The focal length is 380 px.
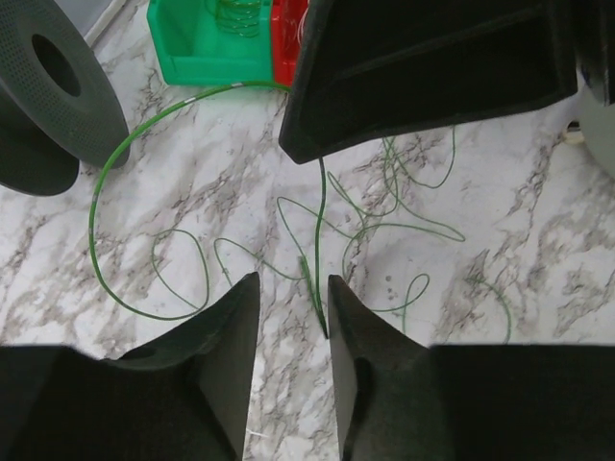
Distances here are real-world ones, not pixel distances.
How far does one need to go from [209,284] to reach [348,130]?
312 millimetres

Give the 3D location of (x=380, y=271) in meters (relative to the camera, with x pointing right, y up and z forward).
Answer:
(0.069, -0.036, 0.378)

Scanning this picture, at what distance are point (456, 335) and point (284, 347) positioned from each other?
168 mm

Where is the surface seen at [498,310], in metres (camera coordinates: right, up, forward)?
(0.181, -0.073, 0.361)

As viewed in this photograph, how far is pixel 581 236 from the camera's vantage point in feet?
1.20

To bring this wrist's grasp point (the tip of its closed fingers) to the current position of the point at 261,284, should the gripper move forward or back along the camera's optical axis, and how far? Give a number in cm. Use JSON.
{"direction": "forward", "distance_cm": 23.8}

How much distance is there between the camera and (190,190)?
412 millimetres

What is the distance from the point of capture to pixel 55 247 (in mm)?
416

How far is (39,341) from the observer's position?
400 millimetres

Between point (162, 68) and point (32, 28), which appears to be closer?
point (32, 28)

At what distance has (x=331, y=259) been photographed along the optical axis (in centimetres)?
38.4

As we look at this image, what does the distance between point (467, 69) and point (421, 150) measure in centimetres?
31.2

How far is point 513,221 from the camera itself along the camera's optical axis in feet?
1.22

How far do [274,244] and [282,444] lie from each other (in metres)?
0.20

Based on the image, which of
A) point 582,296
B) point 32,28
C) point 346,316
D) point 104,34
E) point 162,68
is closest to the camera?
point 346,316

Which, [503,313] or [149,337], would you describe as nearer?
[503,313]

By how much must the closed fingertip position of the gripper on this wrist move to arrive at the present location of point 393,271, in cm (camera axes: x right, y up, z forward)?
(8.9, -1.7, 22.7)

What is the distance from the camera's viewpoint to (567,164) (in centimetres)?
37.7

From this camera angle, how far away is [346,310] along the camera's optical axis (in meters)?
0.10

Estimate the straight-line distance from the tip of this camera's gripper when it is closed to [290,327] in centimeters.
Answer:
24.0

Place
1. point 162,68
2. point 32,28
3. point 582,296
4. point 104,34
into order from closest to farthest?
point 32,28 → point 582,296 → point 162,68 → point 104,34

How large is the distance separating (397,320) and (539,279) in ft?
0.47

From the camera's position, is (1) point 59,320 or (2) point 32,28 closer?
(2) point 32,28

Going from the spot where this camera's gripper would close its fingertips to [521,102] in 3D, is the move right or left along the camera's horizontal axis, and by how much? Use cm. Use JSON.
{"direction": "right", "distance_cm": 5.6}

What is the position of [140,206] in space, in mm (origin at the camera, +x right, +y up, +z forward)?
(-188, 31, 414)

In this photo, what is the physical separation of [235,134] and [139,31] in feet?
0.62

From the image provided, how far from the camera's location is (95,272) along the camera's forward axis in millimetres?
407
